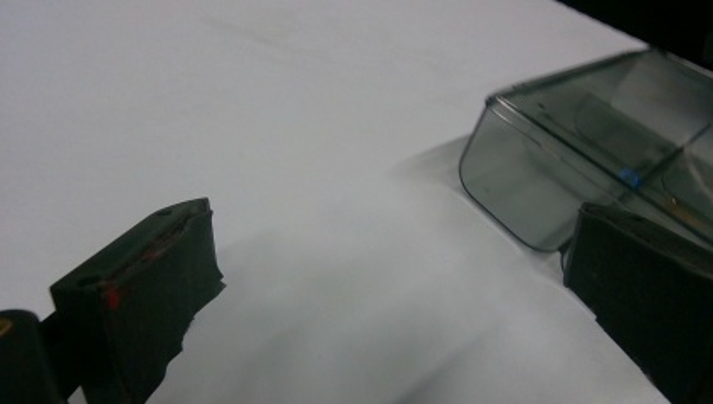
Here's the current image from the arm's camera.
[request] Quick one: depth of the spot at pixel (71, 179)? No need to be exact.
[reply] approx. 15 cm
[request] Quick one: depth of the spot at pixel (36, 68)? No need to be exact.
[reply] approx. 19 cm
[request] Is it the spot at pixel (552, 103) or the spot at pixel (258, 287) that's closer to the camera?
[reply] the spot at pixel (258, 287)
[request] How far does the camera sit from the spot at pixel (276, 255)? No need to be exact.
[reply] approx. 14 cm
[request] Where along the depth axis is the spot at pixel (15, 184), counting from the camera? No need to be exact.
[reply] approx. 14 cm
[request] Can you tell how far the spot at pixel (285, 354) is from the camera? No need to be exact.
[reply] approx. 12 cm
